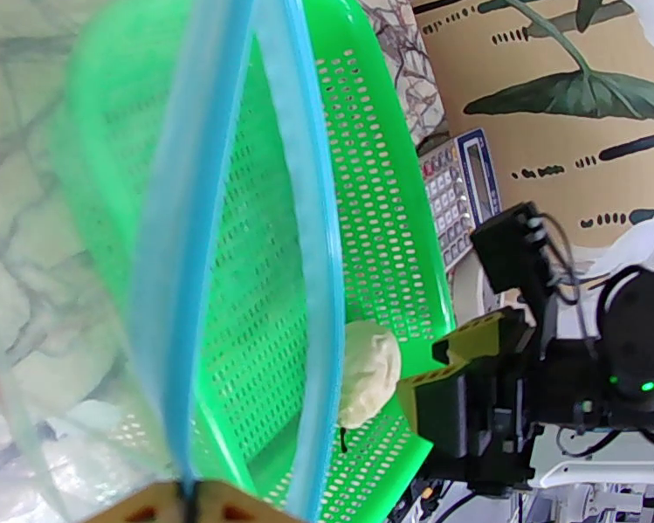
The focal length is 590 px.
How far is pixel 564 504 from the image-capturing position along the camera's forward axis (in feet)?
4.389

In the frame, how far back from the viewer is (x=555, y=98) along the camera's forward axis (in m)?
0.721

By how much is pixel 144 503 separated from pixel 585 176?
31.07 inches

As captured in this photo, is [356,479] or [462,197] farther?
[462,197]

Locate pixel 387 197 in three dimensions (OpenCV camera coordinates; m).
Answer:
(0.047, -0.048, 0.451)

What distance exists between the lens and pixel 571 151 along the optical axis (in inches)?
29.22

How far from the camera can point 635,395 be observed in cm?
25.4

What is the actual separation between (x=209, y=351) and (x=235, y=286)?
1.99 inches

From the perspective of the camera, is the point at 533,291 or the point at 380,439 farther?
the point at 380,439

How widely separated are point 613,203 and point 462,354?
1.522 feet

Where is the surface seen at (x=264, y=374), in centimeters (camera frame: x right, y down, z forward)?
(-4.6, 8.5, 43.4)

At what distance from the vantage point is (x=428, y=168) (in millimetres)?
656

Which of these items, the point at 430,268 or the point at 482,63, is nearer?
the point at 430,268

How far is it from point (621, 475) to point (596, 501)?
1.118 metres

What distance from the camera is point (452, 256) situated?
2.293 feet

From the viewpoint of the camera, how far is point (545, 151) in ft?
2.495

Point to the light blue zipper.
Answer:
(191, 172)

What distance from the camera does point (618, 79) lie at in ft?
2.173
